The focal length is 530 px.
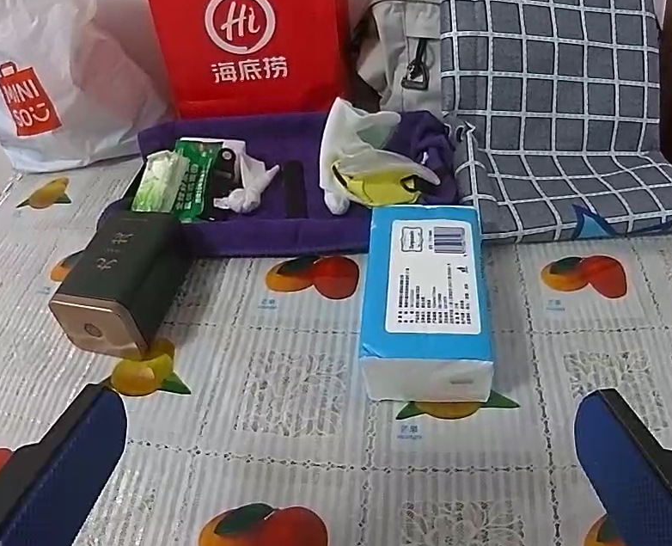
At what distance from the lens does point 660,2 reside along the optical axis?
0.60 m

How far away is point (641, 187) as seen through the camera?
48.1cm

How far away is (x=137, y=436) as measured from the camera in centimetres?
36.7

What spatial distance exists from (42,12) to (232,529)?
561mm

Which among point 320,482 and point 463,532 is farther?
point 320,482

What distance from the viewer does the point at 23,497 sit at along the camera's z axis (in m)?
0.07

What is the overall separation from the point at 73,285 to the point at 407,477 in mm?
303

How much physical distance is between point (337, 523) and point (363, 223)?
0.26 meters

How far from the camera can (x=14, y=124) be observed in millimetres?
589

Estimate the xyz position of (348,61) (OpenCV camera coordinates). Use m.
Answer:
(0.015, -0.269, 0.637)

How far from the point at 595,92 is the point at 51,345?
24.75 inches

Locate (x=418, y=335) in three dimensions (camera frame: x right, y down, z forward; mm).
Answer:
(54, 42, 347)

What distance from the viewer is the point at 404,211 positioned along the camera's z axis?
1.429 ft

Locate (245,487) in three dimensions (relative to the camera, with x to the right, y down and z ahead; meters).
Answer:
(-0.062, 0.147, 0.337)

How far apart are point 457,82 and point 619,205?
8.29 inches

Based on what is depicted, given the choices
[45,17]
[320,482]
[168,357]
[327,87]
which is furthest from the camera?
[327,87]

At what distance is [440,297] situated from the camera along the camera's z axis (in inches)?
14.43

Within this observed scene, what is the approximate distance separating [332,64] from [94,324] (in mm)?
403

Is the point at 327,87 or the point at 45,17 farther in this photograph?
the point at 327,87

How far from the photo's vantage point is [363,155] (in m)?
0.51

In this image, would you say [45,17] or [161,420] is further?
[45,17]

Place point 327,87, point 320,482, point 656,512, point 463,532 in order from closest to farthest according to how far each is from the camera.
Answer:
point 656,512 < point 463,532 < point 320,482 < point 327,87

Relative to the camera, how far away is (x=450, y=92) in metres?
0.53
